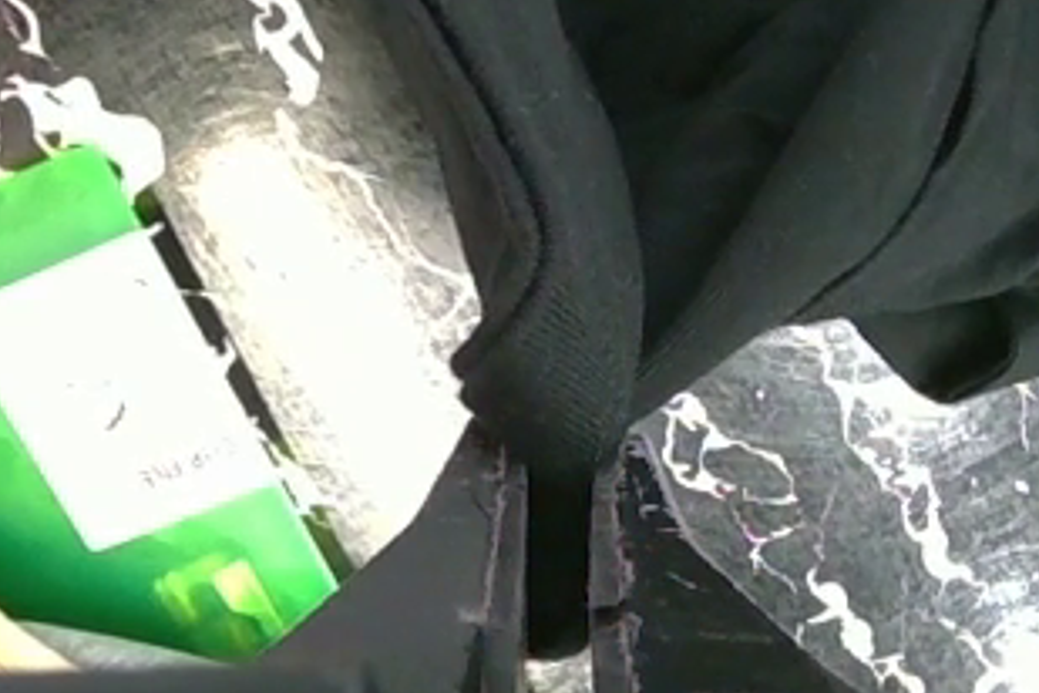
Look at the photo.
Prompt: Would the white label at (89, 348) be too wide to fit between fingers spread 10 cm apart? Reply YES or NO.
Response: NO

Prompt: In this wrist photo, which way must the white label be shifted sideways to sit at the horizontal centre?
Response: Right

